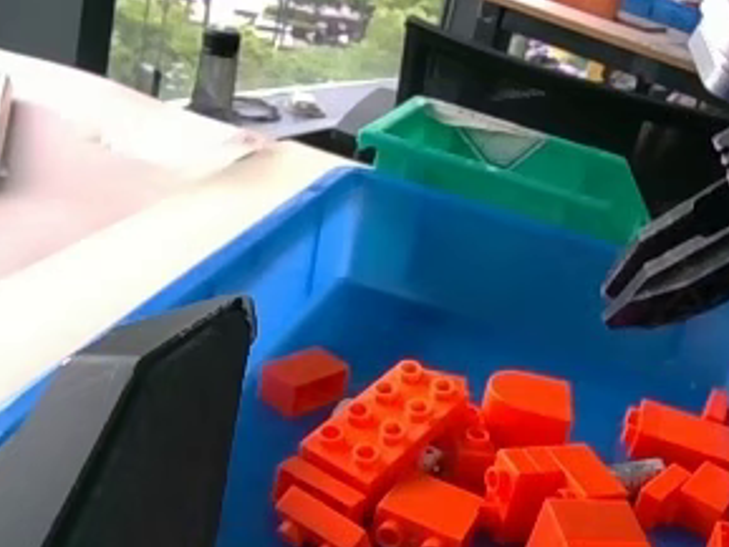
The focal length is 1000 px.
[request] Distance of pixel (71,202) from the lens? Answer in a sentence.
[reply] Judging by eye, pixel (71,202) is 54.5 cm from the camera.
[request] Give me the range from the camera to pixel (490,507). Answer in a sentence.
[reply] In this image, the depth of pixel (490,507) is roughly 31.2 cm.
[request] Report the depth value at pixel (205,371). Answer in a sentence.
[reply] The picture puts pixel (205,371) at a depth of 9.1 cm.
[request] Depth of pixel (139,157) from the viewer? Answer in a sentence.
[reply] Pixel (139,157) appears at a camera distance of 63.4 cm.
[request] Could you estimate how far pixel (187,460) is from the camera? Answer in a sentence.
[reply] Judging by eye, pixel (187,460) is 8.7 cm from the camera.
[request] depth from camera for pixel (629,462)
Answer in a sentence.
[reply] The camera is separated from pixel (629,462) by 34.7 cm.
